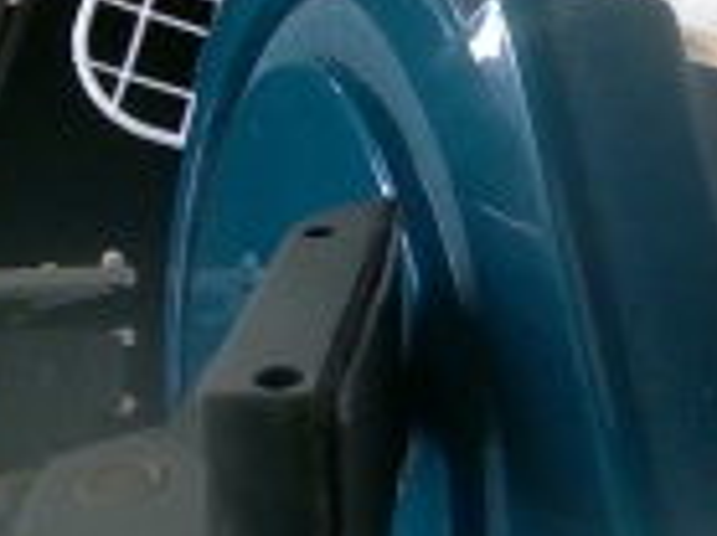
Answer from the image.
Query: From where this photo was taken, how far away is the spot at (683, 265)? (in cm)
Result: ~7.9 cm
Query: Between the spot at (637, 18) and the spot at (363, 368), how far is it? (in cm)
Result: ~3.4 cm
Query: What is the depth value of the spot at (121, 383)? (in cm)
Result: ~33.0 cm
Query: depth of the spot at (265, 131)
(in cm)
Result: ~18.6 cm
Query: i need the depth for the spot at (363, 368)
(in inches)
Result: ~3.1 in
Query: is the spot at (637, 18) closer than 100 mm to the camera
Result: Yes
